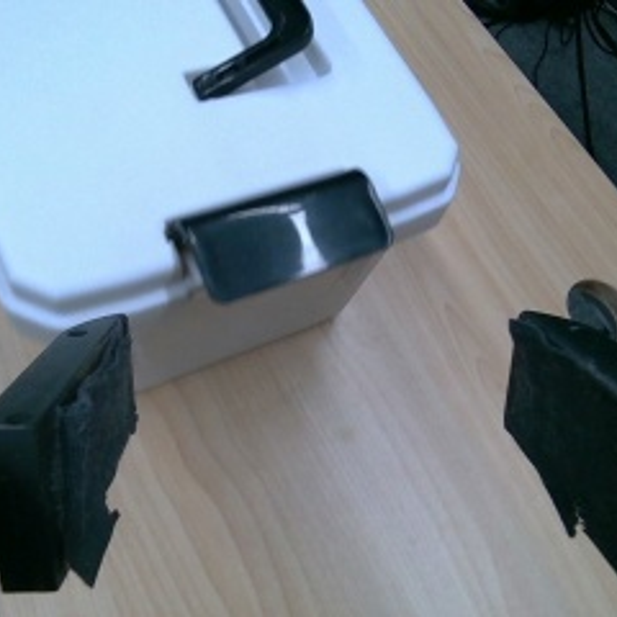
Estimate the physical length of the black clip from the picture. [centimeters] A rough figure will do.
7
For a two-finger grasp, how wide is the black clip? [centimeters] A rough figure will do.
3
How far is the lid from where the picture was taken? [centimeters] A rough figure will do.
20
